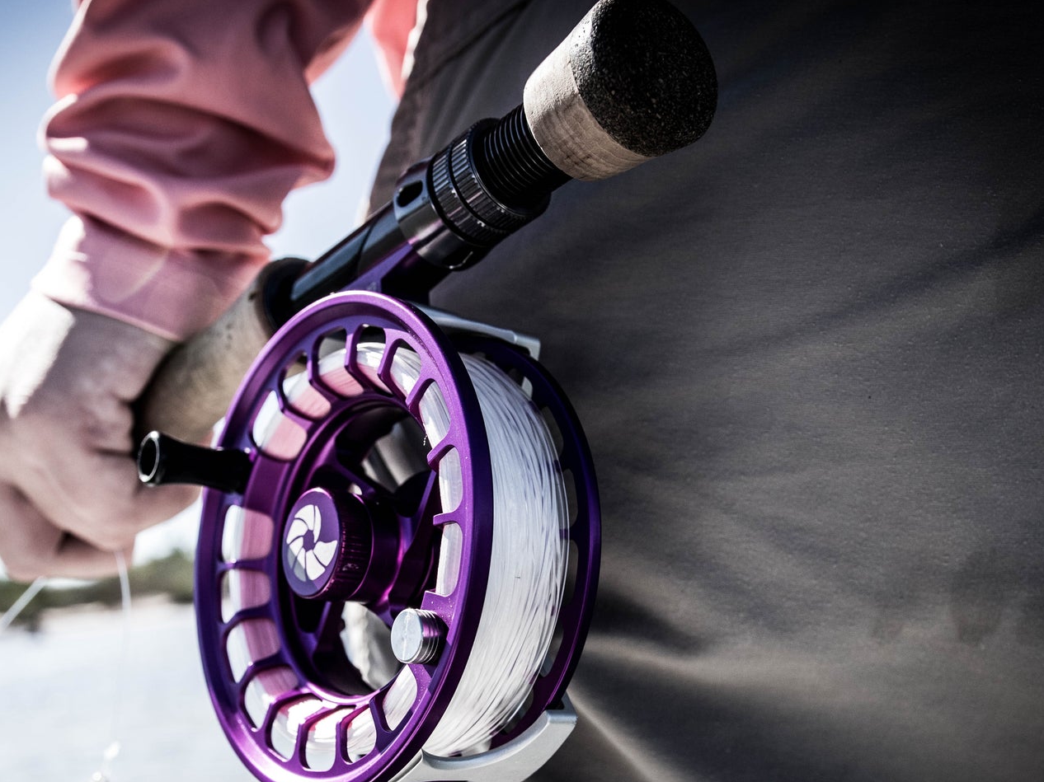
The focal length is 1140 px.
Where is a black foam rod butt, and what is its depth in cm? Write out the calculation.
Position in the image: (622, 88)
Endpoints: (543, 151), (694, 30)
Size in the image = √((694 − 543)² + (151 − 30)²) = 193 px
True size ≈ 3.5 cm
Depth = focal length × true size ÷ size in the image = 1140 × 3.5 ÷ 193 = 20.7 cm
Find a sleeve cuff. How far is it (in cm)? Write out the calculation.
Position in the image: (142, 279)
Endpoints: (44, 264), (239, 292)
Size in the image = √((239 − 44)² + (292 − 264)²) = 197 px
True size ≈ 5.6 cm
Depth = focal length × true size ÷ size in the image = 1140 × 5.6 ÷ 197 = 32.4 cm
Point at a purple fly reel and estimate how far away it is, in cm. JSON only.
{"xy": [373, 554], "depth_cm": 25.9}
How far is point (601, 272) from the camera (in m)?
0.26
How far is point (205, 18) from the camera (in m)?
0.32
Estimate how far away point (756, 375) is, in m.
0.24
